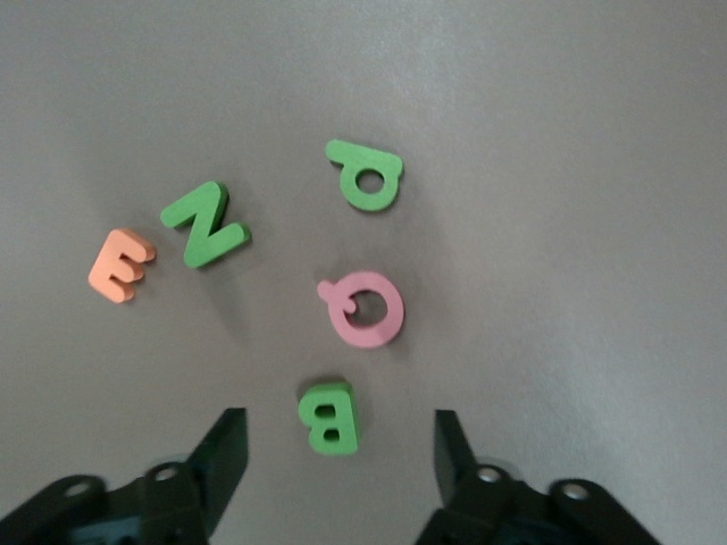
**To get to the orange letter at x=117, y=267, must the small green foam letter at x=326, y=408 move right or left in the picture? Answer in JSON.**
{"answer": "left"}

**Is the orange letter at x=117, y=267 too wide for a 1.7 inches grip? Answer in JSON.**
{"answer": false}

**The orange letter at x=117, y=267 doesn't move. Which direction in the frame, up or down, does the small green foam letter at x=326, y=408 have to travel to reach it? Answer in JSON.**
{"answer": "up"}

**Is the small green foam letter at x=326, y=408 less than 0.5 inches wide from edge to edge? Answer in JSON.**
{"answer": false}

